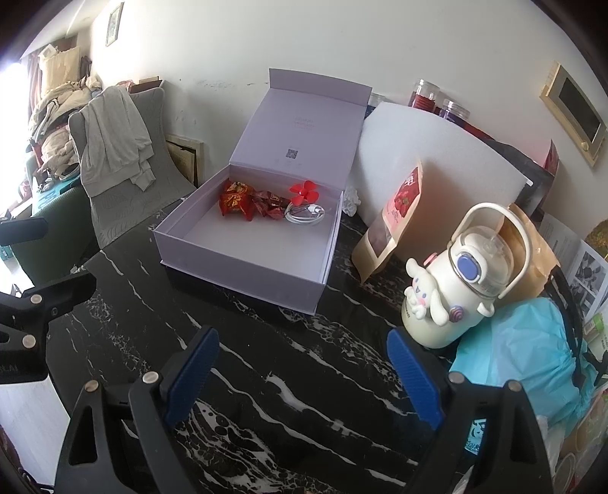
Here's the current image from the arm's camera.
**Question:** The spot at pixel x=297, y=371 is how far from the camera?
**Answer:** 22.9 centimetres

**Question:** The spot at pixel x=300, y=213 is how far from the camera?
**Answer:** 38.2 centimetres

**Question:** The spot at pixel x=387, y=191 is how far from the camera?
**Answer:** 36.3 centimetres

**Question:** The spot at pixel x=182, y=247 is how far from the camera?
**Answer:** 25.3 centimetres

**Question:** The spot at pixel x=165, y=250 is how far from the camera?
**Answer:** 26.7 centimetres

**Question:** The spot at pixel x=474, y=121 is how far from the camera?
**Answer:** 35.5 centimetres

